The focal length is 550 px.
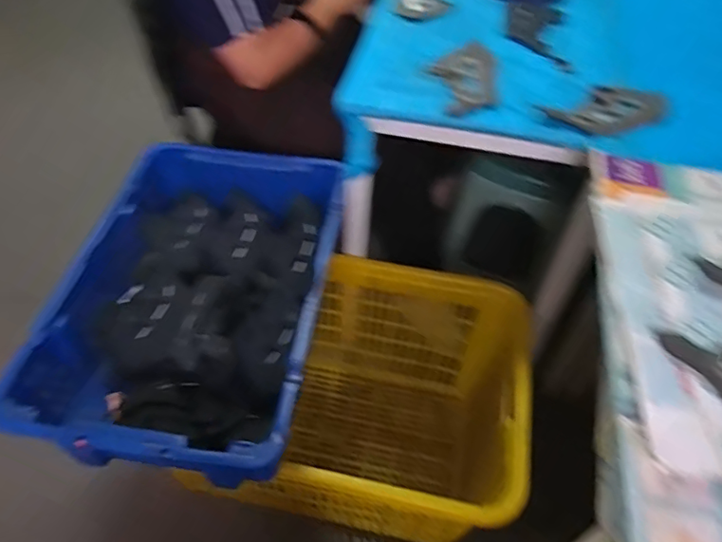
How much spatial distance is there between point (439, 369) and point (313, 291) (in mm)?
589

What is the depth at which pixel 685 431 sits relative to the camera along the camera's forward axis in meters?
0.551

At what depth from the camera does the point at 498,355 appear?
121.8 cm

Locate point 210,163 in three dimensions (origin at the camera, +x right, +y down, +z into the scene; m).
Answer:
(-0.322, -0.227, 1.171)

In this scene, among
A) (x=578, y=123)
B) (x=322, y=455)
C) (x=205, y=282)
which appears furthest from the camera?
(x=322, y=455)

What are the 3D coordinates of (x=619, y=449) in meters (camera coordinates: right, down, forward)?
(0.258, 0.180, 0.553)

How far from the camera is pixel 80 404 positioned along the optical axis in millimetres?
921

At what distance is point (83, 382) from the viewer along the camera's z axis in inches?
36.53

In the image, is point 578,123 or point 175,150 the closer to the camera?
point 578,123

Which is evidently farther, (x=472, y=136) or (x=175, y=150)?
(x=175, y=150)

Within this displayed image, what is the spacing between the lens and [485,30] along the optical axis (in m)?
1.128

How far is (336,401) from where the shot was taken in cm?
141.9

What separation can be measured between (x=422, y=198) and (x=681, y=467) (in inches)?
41.72

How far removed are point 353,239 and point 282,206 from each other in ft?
0.548

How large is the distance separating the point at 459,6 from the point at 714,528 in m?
1.062

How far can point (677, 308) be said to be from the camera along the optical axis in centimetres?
66.2

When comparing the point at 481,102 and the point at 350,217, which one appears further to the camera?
the point at 350,217

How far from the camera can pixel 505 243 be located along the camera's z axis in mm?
1513

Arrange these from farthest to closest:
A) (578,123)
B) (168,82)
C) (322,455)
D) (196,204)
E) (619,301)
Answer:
(168,82), (322,455), (196,204), (578,123), (619,301)

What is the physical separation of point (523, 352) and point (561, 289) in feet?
0.527

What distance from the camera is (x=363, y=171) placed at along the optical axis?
108.0cm

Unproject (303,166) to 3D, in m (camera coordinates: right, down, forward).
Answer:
(-0.124, -0.220, 1.175)

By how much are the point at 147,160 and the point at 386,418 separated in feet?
2.742
